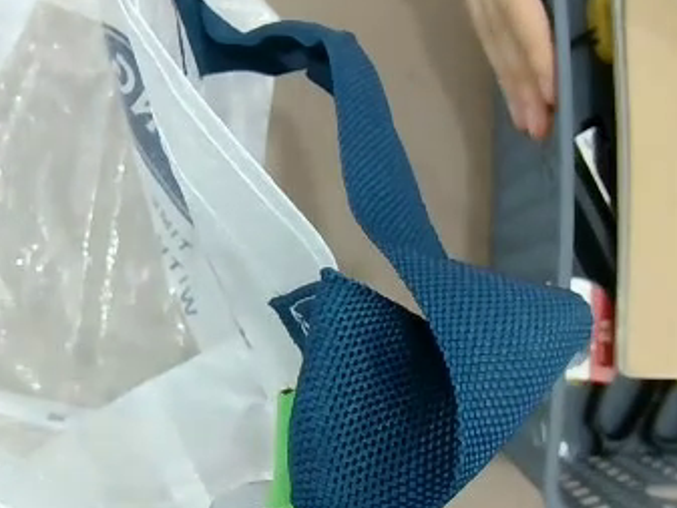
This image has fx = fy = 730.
### please estimate depth for pixel (x=382, y=37)
In mm, please. Reply in plain English.
The camera is 394 millimeters from pixel (x=382, y=37).

### How far off is pixel (x=665, y=77) from whoever took this picture, in mm? Reply in plain English.
Approximately 400 millimeters.

### Depth reading at pixel (x=477, y=111), in mm? Reply in plain English.
Roughly 393 millimeters.

### How far away from the viewer does pixel (x=294, y=171) sit, in mm? Reply in plain English.
It's roughly 384 millimeters from the lens.

### Give me the direct distance from pixel (x=477, y=111) to pixel (x=665, y=77). In mm, please. Reply in plain English.
The distance is about 123 millimeters.

### the depth at pixel (x=286, y=111), in mm? Reply in plain English.
About 387 millimeters from the camera.

